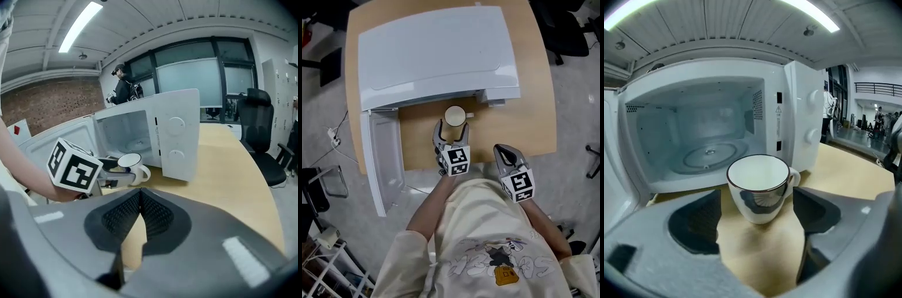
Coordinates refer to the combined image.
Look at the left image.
Q: Which sits in front relative to the camera, the spot at pixel [182, 178] or the spot at pixel [97, 181]?
A: the spot at pixel [97, 181]
Q: In this picture, how far from the camera is the spot at pixel [164, 82]?
A: 1954 mm
Q: Which is the more faraway one, the spot at pixel [78, 80] or the spot at pixel [100, 78]?
A: the spot at pixel [100, 78]
Q: What's the camera-distance offset of the spot at pixel [121, 105] beyond the spot at pixel [187, 108]?
A: 105 mm
Q: Find the real distance, not the image one, between the spot at pixel [100, 78] and the spot at pixel [182, 178].
A: 3816 mm
